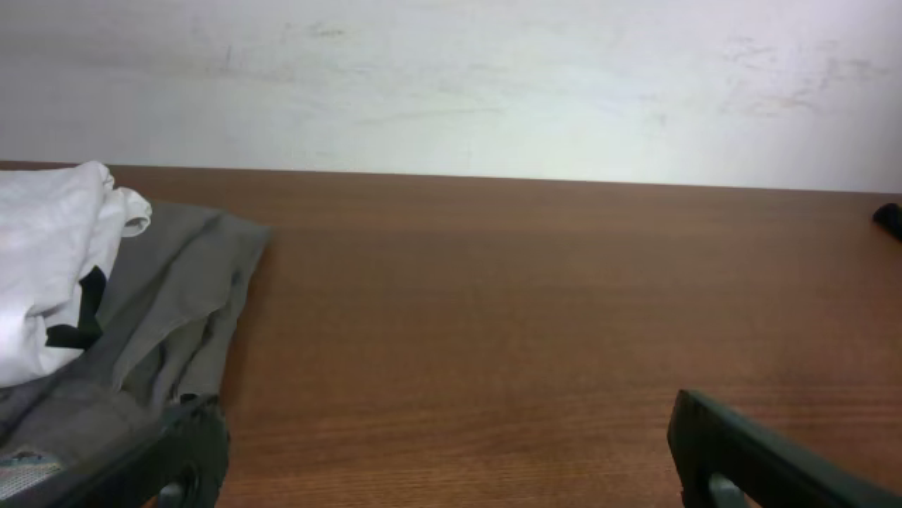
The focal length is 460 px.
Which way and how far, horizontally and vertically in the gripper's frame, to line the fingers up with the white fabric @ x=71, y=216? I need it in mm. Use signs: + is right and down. [-250, 36]
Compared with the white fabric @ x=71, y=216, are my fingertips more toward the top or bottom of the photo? bottom
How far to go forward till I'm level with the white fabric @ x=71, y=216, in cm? 20.7
